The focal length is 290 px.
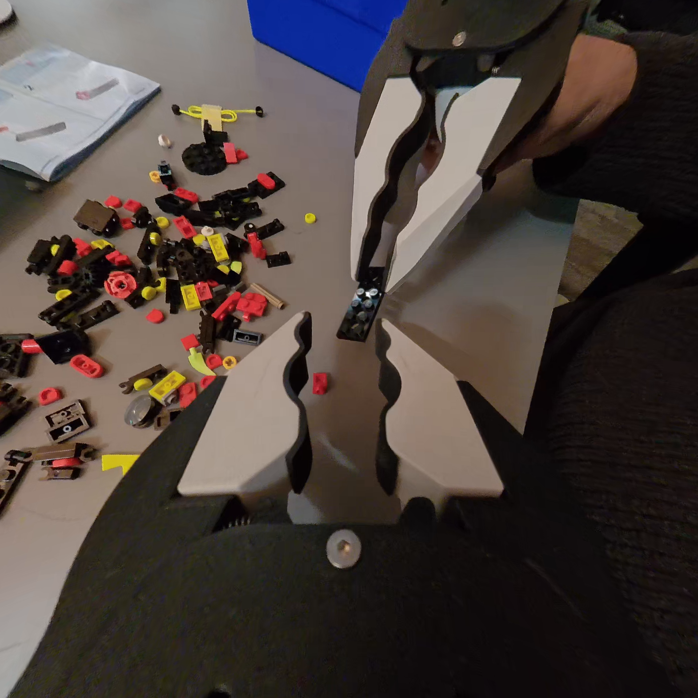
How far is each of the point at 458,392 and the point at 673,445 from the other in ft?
0.395

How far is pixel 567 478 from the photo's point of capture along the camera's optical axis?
0.478 ft

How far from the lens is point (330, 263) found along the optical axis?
0.212 m

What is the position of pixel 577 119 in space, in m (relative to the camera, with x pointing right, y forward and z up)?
(0.139, 0.179, 0.140)

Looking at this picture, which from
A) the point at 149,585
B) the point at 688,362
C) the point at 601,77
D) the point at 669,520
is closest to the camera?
the point at 149,585

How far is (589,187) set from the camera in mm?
230

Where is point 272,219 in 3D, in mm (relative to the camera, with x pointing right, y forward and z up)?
(-57, 218, 96)

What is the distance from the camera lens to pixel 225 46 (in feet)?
0.960

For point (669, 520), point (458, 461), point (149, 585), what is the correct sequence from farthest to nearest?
1. point (669, 520)
2. point (458, 461)
3. point (149, 585)

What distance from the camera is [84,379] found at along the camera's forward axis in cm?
15.5

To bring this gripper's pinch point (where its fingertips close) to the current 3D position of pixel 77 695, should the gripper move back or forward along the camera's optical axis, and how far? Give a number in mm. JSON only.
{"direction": "back", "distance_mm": 116}

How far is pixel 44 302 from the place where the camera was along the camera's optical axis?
167 millimetres

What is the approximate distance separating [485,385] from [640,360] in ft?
0.257

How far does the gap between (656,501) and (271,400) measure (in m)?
0.162

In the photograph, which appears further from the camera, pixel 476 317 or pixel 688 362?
pixel 476 317

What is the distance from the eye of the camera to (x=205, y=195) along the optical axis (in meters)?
0.217

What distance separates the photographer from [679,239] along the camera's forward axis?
0.284 metres

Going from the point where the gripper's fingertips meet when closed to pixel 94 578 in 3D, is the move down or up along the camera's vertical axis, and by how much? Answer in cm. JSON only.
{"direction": "down", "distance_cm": 5.3}

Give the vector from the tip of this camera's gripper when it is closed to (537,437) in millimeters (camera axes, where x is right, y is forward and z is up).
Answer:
(114, 25, -68)

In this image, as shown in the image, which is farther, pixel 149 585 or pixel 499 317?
pixel 499 317

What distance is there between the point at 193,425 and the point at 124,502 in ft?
0.070

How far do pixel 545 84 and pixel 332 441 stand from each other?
0.615 feet

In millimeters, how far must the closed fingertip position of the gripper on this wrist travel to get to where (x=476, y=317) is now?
113

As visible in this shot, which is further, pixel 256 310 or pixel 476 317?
pixel 476 317

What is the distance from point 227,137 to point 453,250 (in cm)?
20.8

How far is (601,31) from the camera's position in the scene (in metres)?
1.424

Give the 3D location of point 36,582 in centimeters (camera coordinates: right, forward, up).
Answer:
(-13.1, 12.2, -9.8)
